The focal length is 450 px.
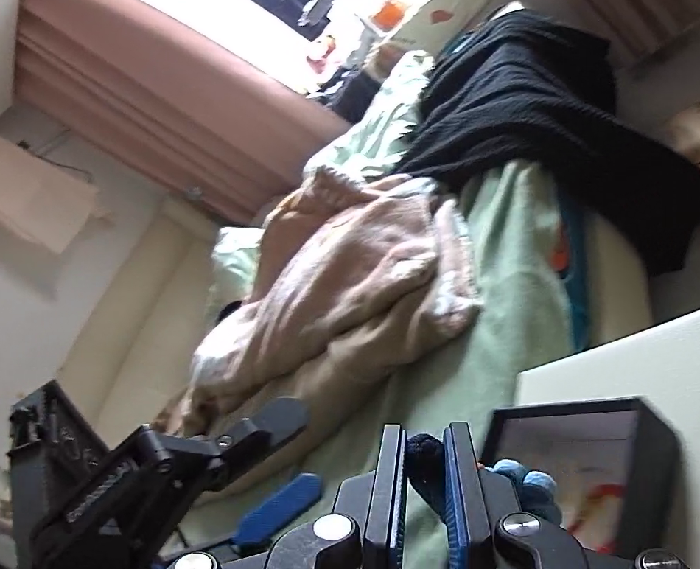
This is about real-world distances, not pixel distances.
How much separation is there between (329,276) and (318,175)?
227mm

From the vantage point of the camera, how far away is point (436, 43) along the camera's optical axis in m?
1.447

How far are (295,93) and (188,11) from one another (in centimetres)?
69.0

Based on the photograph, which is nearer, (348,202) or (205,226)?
(348,202)

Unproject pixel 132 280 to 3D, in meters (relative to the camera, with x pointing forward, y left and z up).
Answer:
(2.207, 1.154, 0.041)

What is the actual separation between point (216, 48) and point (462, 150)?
4.948ft

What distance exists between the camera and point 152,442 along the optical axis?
140mm

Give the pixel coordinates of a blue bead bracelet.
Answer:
(525,478)

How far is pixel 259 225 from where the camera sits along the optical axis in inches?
85.98

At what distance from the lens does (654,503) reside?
163 millimetres

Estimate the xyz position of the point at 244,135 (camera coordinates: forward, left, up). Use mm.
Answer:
(1940, 489, 670)

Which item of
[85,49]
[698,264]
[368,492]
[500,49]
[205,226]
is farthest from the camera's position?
[205,226]

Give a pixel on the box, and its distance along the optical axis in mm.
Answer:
(584, 463), 234 mm

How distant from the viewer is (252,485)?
2.280 ft

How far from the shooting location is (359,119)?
1.785 m

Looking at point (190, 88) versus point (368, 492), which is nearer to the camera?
point (368, 492)

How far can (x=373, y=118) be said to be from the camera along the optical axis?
1.187 meters

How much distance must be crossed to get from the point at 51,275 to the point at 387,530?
8.073 feet

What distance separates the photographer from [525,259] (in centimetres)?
45.7
